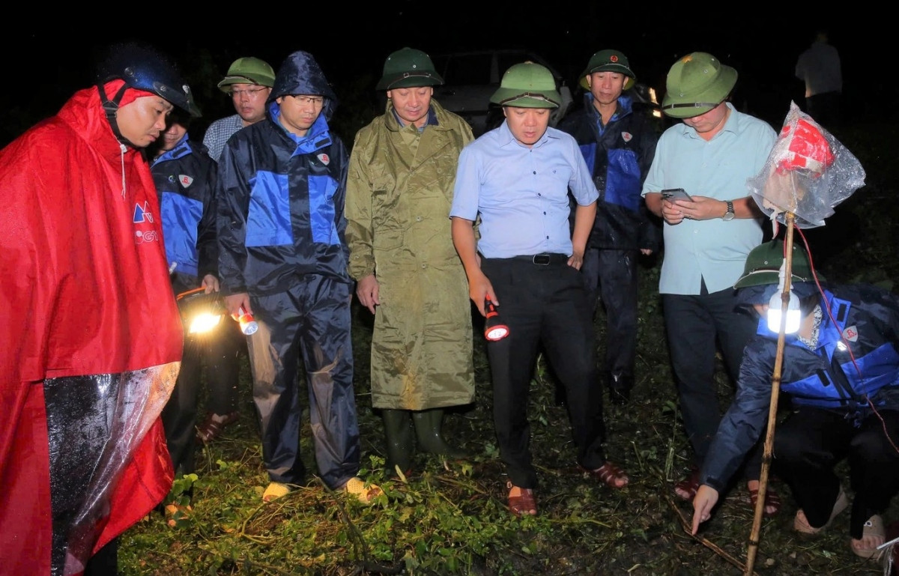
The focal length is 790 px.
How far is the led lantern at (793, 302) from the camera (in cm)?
283.0
